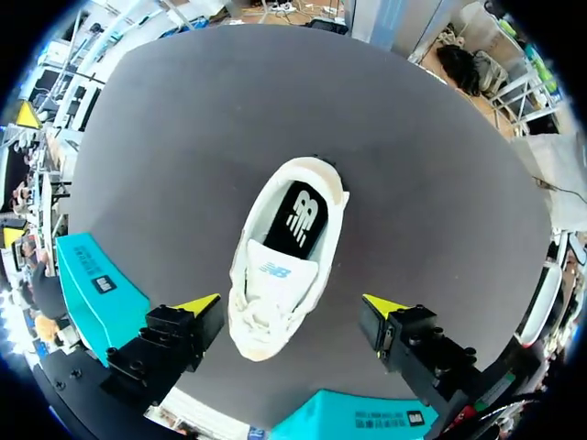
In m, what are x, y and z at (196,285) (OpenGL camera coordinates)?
(-0.164, -0.105, -0.295)

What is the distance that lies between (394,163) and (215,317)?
272mm

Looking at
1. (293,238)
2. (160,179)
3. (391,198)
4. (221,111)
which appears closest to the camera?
(293,238)

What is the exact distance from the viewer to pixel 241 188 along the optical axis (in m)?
0.27

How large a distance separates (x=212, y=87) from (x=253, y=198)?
8.88 inches

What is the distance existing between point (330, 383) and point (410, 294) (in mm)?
232

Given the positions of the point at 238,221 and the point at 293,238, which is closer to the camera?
the point at 293,238

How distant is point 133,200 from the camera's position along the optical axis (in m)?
0.30

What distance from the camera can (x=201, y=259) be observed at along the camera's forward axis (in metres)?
0.29

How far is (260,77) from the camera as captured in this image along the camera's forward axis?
9.78 inches

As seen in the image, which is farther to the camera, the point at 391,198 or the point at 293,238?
the point at 391,198

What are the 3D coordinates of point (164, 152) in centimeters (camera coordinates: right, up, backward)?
(-23.4, 13.3, -28.3)

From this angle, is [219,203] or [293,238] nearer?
[293,238]

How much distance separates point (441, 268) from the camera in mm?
236

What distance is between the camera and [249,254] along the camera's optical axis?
0.18 meters

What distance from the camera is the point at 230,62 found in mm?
251

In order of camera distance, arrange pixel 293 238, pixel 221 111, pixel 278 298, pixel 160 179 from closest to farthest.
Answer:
pixel 278 298 < pixel 293 238 < pixel 221 111 < pixel 160 179

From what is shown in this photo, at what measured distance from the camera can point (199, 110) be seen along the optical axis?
0.876 feet

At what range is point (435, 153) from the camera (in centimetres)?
22.3

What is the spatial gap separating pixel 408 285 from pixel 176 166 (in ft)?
1.39

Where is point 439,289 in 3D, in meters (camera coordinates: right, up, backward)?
(0.245, -0.107, -0.239)

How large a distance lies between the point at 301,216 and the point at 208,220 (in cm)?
15.2

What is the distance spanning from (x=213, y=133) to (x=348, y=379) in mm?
502
